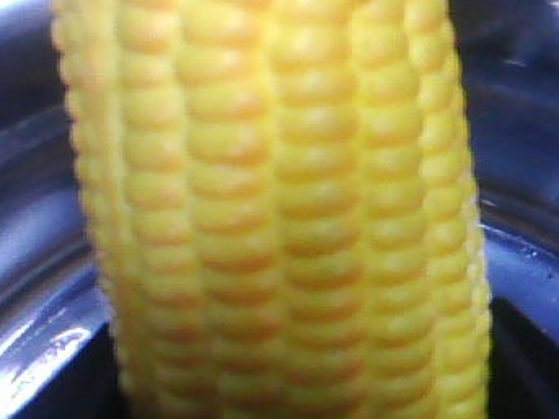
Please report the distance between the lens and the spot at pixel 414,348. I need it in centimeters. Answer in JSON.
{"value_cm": 8.7}
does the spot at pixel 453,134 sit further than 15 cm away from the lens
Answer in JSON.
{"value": false}
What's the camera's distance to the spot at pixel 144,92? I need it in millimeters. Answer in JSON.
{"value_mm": 77}
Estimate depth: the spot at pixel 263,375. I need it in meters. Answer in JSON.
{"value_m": 0.084}
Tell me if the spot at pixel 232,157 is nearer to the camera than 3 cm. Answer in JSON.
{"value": false}
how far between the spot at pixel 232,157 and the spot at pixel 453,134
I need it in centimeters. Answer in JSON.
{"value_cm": 2.6}
